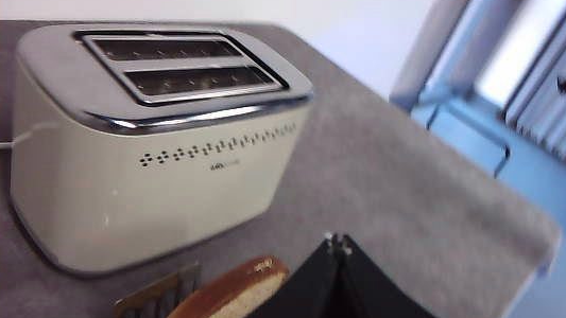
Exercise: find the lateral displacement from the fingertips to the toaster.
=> Left: 5.6 in
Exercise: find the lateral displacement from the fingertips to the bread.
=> Left: 2.8 in
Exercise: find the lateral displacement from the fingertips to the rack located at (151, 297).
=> Left: 6.6 in
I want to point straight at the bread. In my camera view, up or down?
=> Down
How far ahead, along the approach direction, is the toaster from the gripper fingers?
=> ~9.4 in
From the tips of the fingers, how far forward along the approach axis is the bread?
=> ~5.9 in
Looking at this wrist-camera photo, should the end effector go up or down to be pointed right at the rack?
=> Down
